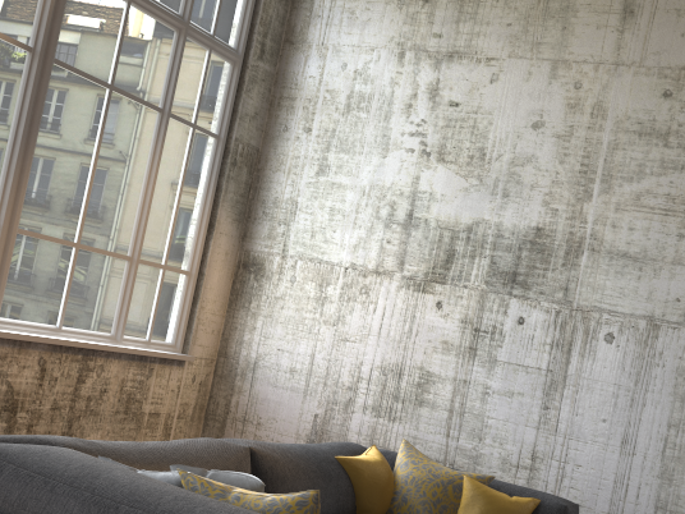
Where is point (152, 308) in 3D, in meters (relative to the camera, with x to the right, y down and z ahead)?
(-1.35, 0.37, 8.00)

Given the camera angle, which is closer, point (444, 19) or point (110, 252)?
point (110, 252)

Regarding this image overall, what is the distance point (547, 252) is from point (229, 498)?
16.1 ft

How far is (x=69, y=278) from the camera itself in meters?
7.12

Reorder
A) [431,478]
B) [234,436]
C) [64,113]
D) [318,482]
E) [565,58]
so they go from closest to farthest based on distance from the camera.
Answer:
[318,482] < [431,478] < [64,113] < [565,58] < [234,436]

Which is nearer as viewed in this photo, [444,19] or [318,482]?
[318,482]

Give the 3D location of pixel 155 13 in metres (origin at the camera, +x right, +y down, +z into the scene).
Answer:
(-1.24, -1.61, 7.50)

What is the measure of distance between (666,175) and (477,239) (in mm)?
1320

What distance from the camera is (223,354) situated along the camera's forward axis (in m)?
8.72

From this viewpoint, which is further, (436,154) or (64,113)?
(436,154)

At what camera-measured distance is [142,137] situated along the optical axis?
7597mm

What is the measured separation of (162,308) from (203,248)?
0.61 meters

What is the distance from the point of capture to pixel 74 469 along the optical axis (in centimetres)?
321

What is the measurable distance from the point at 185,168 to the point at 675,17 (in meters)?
3.47

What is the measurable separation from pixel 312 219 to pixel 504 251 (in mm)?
1516

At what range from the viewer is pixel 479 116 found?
8.14 metres

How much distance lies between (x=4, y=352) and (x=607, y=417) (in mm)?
3854

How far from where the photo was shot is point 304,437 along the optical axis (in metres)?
8.33

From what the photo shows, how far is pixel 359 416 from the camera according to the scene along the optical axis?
818 centimetres

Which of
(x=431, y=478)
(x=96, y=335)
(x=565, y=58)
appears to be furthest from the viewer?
(x=565, y=58)

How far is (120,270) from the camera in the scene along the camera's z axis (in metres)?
7.60

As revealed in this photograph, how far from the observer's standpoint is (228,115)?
8447mm

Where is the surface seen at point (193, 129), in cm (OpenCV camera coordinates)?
(-107, -91, 811)
